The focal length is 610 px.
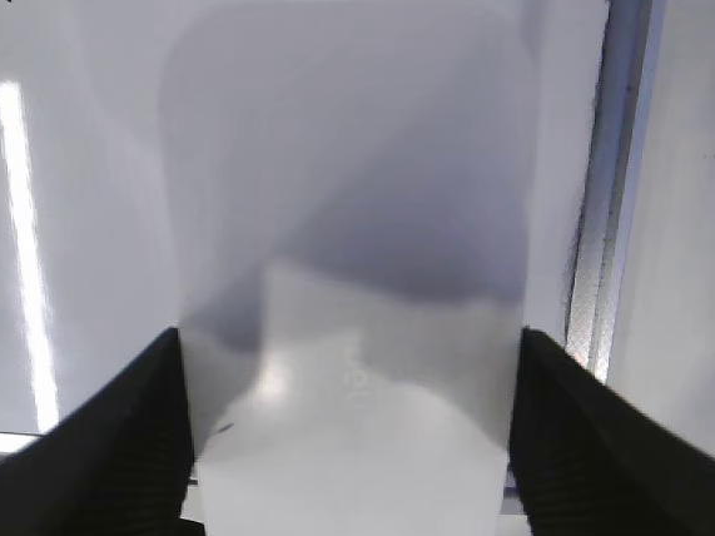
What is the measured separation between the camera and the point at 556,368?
9.9 cm

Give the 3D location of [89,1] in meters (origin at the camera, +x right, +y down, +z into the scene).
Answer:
(-0.103, -0.102, 0.232)

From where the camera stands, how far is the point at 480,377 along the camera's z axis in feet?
0.383

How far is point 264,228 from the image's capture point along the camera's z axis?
0.346 ft

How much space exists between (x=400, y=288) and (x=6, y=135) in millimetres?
216

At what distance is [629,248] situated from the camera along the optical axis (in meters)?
0.253

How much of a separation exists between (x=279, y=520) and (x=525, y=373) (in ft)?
0.197

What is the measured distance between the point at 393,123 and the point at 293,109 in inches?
0.67

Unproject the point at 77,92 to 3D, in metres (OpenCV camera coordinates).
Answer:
(-0.112, -0.070, 0.244)

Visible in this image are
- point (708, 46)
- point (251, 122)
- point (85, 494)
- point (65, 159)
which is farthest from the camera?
point (65, 159)

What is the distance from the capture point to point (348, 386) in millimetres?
115

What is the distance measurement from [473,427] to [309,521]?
0.039m

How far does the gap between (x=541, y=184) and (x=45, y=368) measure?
236mm

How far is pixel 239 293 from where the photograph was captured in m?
0.109

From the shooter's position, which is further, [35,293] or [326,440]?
[35,293]

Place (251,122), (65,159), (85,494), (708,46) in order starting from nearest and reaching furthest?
(85,494), (251,122), (708,46), (65,159)

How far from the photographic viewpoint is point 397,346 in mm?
113

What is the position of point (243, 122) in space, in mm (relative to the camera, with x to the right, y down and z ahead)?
(-19, -24, 101)

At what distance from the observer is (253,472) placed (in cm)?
12.3

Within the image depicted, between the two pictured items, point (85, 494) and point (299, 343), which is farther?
point (299, 343)

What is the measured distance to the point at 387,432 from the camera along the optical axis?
0.393 ft

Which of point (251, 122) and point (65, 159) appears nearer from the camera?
point (251, 122)

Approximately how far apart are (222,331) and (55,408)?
226 mm
